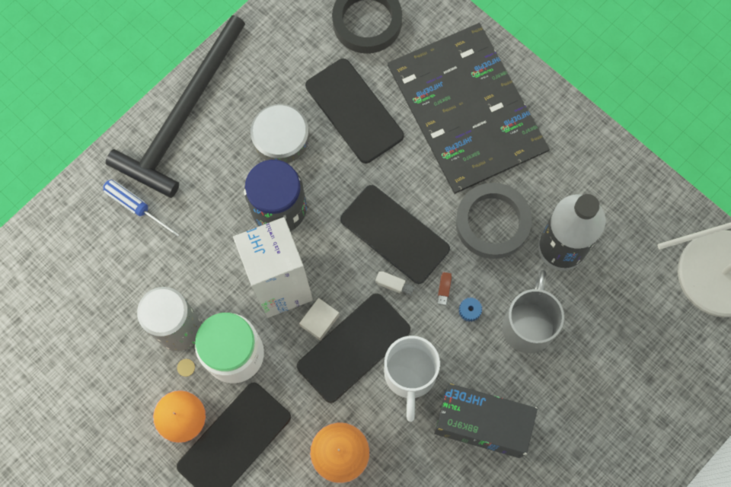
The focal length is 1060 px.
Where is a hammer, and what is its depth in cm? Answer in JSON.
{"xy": [177, 118], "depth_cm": 156.6}
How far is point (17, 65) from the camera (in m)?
2.497
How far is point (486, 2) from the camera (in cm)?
252.5
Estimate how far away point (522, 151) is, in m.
1.560
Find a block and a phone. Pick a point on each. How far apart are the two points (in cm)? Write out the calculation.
Block: pixel (319, 319), depth ≈ 148.4 cm
Phone: pixel (395, 233), depth ≈ 153.0 cm
Difference across the image ≈ 16.1 cm
Depth difference = 153.0 − 148.4 = 4.6 cm
Total distance = √(difference across the image² + depth difference²) = √(16.1² + 4.6²) = 16.7 cm
